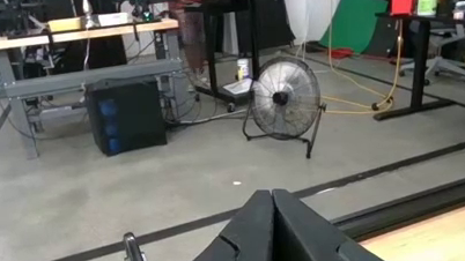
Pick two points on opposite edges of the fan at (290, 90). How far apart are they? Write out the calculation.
Real size ≈ 51.5 cm
Endpoints: (276, 138), (299, 60)
Size in pixels = √((299 - 276)² + (138 - 60)²) = 81 px
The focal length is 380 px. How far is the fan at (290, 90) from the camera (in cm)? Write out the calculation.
Distance = focal length · real size / size in pixels = 380 · 51.5 / 81 = 241.6 cm
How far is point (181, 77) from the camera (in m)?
2.967
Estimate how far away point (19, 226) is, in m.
1.868
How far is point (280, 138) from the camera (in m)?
2.418
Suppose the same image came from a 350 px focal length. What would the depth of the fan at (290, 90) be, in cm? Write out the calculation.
Distance = focal length · real size / size in pixels = 350 · 51.5 / 81 = 222.5 cm
